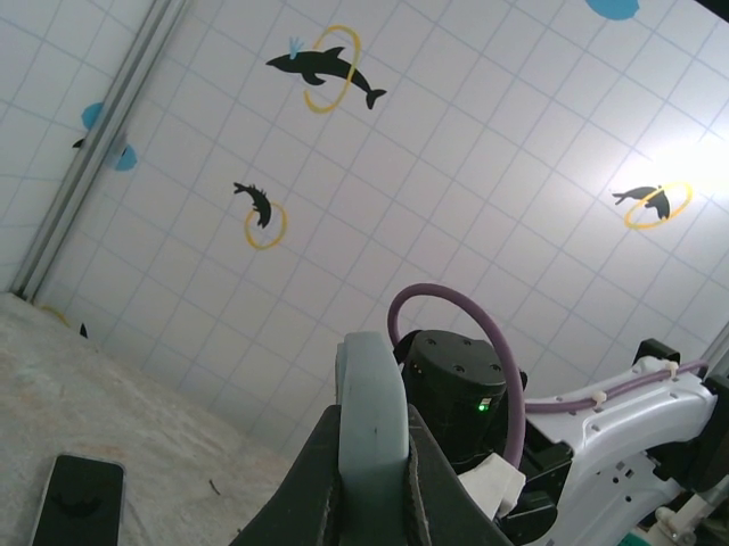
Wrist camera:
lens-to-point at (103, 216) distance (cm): 73.7
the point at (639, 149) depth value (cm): 70.6
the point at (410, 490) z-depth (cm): 6.4
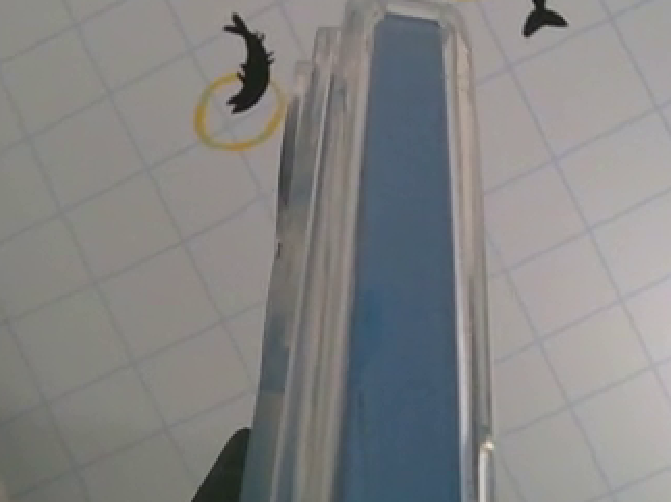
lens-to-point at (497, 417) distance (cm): 70.9
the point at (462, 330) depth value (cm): 6.4
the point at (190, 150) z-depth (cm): 70.1
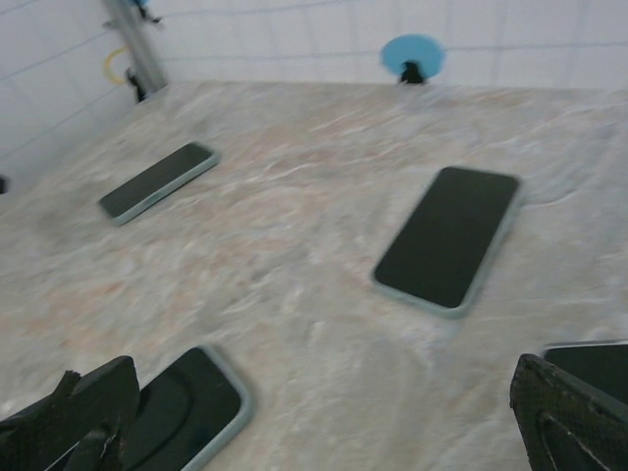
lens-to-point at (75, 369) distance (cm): 30.2
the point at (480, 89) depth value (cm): 46.6
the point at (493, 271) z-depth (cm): 27.4
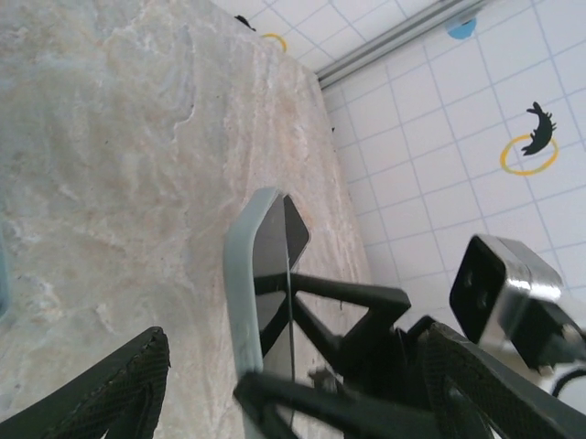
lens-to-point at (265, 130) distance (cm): 49.6
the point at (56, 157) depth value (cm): 25.2
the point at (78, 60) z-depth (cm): 28.9
